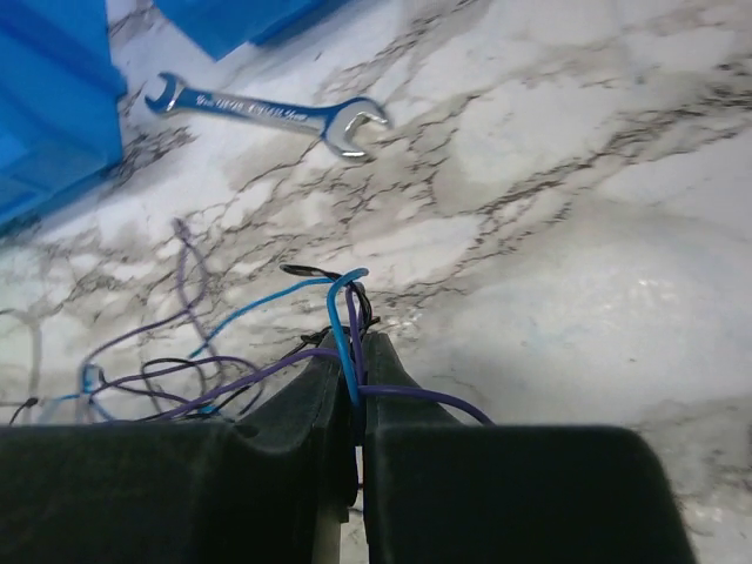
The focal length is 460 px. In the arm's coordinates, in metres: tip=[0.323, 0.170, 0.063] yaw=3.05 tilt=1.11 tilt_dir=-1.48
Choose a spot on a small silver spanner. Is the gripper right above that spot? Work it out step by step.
Small silver spanner: at (335, 123)
Going straight down, the gripper lands at: (404, 353)
Gap right in the image ≈ -0.030 m
Gap up in the image ≈ 0.108 m
Image right, in the arm's axes = (cos(yaw), sin(yaw)) = (cos(3.05), sin(3.05)) = (-0.996, 0.091)
Image up, in the arm's axes = (-sin(yaw), cos(yaw)) = (-0.091, -0.996)
Move = gap right × image right + gap up × image up = -0.030 × (-0.996, 0.091) + 0.108 × (-0.091, -0.996) = (0.020, -0.110) m
Goal = tip + move = (0.323, 0.170) + (0.020, -0.110) = (0.343, 0.060) m
Length of the move = √(0.020² + (-0.110)²) = 0.112 m
Lined up (within 0.02 m)? 0.112 ≥ 0.02, so no
